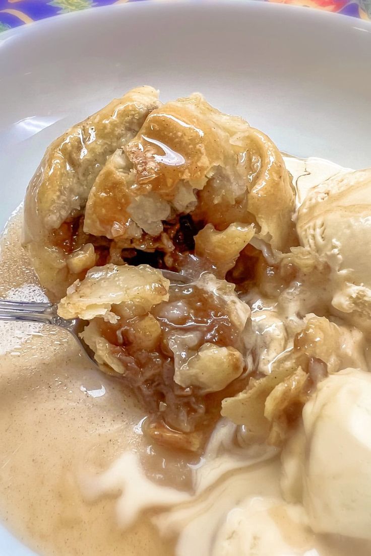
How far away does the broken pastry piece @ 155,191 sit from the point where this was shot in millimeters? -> 236 millimeters
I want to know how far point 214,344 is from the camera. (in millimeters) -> 237 millimeters
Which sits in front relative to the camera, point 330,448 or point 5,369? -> Point 330,448
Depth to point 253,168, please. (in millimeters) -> 250 millimeters
